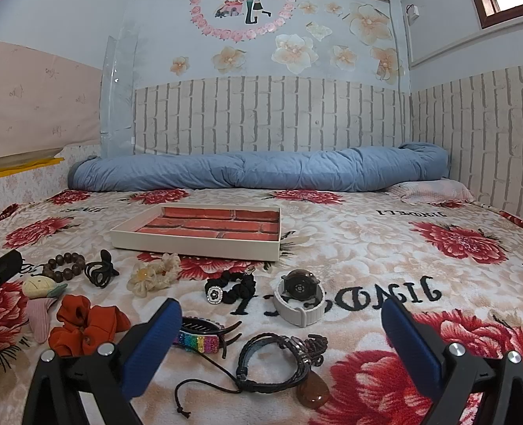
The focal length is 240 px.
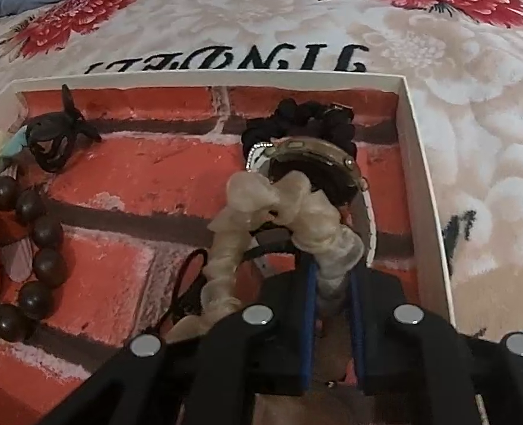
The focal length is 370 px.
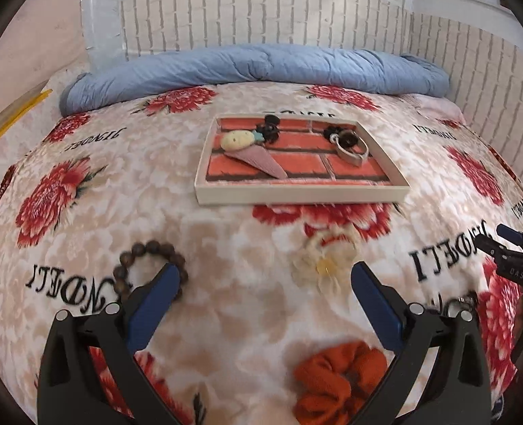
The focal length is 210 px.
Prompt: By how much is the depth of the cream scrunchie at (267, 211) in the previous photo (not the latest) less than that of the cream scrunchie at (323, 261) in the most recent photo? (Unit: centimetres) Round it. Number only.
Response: 10

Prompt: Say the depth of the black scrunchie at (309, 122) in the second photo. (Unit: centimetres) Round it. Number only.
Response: 21

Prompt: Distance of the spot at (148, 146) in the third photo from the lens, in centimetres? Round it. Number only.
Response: 39

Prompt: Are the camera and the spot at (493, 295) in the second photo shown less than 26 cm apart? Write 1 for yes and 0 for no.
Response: 1

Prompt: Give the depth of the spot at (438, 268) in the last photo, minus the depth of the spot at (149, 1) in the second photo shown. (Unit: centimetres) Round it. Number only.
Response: -24

